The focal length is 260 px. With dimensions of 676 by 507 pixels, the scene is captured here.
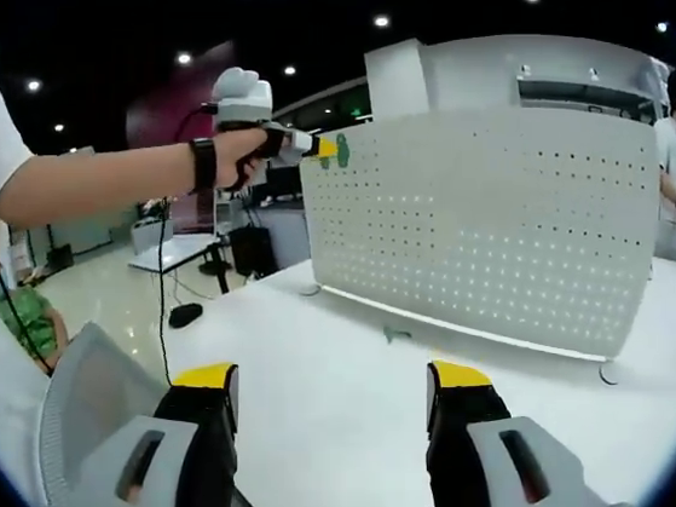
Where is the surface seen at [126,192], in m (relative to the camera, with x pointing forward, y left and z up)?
(0.190, 0.217, 0.061)

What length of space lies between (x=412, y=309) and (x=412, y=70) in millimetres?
2731

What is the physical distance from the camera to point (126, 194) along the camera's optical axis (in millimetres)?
191

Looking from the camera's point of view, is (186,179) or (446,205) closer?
(186,179)

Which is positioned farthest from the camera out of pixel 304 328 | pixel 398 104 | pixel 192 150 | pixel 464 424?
pixel 398 104

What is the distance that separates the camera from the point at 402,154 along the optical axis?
15.66 inches

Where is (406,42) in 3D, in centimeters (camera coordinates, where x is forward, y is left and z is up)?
(203.9, -78.4, 231.9)

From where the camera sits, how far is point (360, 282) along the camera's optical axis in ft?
1.82

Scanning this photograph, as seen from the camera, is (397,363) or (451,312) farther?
(451,312)

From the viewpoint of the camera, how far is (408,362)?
0.36 meters

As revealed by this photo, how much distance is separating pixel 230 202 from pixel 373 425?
530.5 cm

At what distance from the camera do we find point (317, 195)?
0.57 meters

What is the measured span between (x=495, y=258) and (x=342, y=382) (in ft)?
0.97

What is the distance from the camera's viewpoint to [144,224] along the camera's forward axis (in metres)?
3.23

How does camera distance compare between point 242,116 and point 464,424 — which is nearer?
point 464,424

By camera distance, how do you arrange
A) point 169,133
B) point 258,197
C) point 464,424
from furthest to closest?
point 258,197, point 169,133, point 464,424

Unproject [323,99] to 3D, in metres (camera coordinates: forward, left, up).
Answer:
(3.874, 0.240, 2.672)

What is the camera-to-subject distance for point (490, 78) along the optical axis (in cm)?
183.3

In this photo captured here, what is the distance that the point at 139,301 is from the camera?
7.583ft

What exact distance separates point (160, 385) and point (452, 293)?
0.52 metres

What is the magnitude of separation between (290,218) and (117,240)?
4.52m

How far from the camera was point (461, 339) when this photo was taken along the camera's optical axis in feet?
1.28

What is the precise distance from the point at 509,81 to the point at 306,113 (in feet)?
11.54
